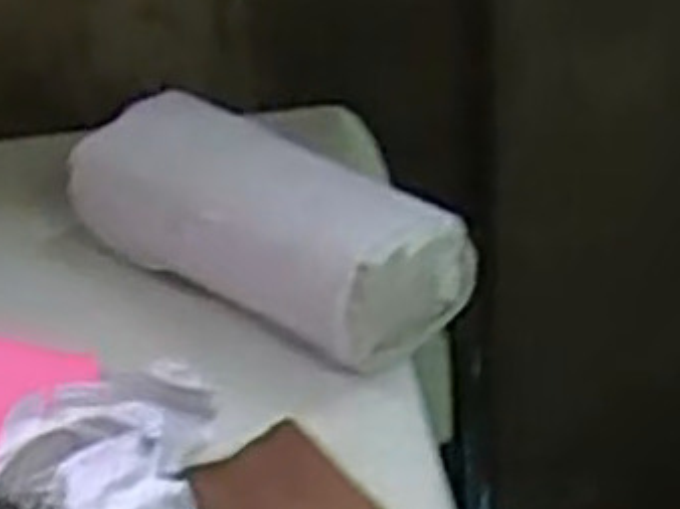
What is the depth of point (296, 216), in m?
0.854
